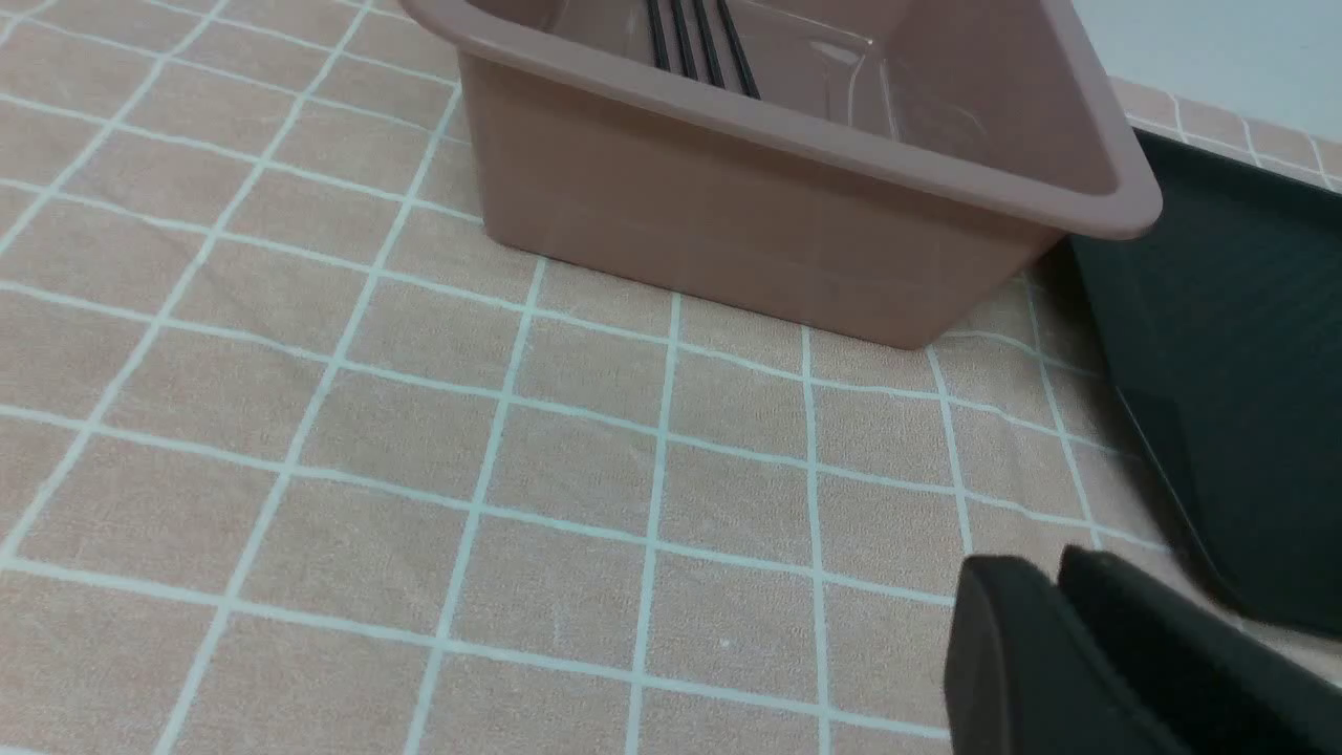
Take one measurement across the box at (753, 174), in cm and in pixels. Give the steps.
Physical size ≈ 21.3 cm
Opposite edges: (479, 174), (1153, 174)
Apparent size = 1153 - 479 = 674 px
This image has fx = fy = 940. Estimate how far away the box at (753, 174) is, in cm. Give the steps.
Distance from the camera = focal length · physical size / apparent size = 940 · 21.3 / 674 = 29.7 cm
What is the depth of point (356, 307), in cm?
28.9
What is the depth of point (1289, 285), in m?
0.453
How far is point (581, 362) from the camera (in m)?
0.302
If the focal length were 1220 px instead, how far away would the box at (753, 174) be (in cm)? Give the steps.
Distance from the camera = focal length · physical size / apparent size = 1220 · 21.3 / 674 = 38.6 cm
